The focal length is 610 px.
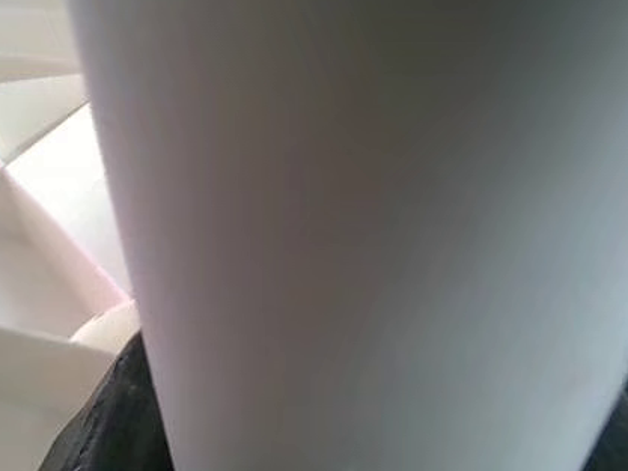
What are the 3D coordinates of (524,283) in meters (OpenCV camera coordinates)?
(0.016, 0.004, 0.048)

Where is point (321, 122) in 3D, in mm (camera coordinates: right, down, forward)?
(0, -8, 43)

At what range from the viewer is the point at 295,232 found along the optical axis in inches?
1.82

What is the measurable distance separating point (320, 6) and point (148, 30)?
1.3 centimetres

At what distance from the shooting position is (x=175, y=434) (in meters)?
0.06

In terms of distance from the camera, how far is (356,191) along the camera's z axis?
0.04 m

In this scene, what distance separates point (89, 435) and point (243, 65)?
4.1 centimetres

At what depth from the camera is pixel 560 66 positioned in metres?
0.04

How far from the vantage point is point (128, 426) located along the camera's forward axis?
61 mm

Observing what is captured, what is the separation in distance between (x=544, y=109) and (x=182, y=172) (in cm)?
2.7

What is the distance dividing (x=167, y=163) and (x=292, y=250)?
0.49 inches

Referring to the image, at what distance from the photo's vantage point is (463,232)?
45 mm

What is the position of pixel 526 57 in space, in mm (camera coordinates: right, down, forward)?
(14, -11, 40)

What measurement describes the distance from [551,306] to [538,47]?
21 mm

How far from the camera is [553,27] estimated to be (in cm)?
3.9

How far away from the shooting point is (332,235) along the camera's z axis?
0.150 ft

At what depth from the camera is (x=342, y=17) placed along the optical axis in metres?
0.04
